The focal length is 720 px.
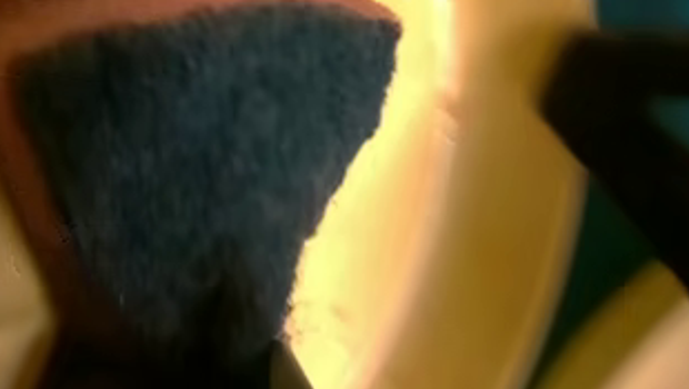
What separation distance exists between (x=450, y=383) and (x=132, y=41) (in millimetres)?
93

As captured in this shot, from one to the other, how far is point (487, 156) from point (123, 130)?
0.076 meters

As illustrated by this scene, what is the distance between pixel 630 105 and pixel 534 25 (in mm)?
32

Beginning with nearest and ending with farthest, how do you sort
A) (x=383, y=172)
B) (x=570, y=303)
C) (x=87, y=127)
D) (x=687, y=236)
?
1. (x=87, y=127)
2. (x=687, y=236)
3. (x=383, y=172)
4. (x=570, y=303)

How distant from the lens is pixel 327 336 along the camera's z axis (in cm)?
13.2

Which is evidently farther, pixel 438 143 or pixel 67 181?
pixel 438 143

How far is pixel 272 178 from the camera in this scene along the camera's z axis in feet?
0.303

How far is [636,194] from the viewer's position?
11.3 centimetres

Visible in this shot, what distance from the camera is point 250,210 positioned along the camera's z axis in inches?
3.62

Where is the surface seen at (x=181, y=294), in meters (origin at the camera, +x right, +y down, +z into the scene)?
(-0.021, 0.013, 0.091)

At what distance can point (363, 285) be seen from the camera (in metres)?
0.134

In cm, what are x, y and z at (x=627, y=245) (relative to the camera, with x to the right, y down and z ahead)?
(6.1, 1.1, 16.9)

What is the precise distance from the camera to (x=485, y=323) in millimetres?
147

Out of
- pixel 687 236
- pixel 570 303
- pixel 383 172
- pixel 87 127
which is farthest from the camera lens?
pixel 570 303

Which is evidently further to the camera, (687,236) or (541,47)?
(541,47)

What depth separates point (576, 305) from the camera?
166 mm

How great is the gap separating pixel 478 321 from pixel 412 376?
0.66 inches

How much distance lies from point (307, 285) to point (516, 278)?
0.146ft

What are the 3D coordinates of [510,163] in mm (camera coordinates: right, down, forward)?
(30, -6, 142)

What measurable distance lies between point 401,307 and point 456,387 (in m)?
0.021

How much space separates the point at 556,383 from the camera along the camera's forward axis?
0.162 meters

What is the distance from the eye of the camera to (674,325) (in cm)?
16.5

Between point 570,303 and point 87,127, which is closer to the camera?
point 87,127
